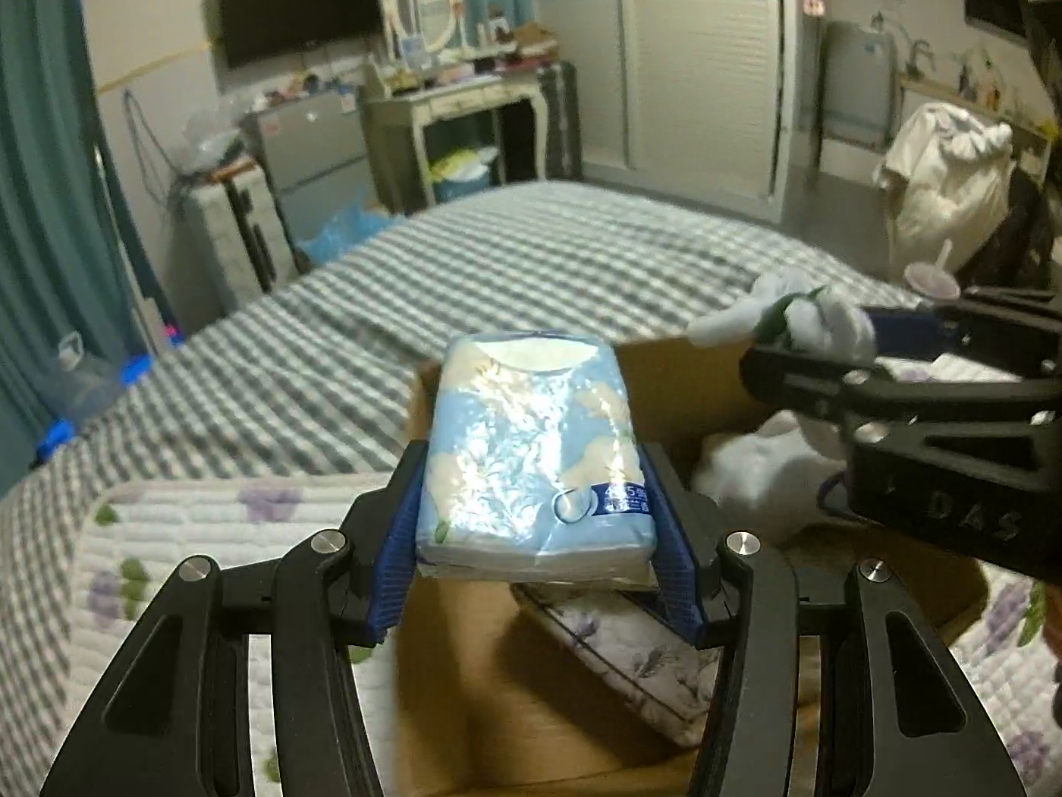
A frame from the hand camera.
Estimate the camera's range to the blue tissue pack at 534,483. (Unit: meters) 0.100 m
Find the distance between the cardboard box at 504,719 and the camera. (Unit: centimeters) 15.3 cm
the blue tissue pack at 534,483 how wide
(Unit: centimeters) 4.9 cm
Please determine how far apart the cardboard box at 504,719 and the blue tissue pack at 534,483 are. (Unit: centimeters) 14.6 cm
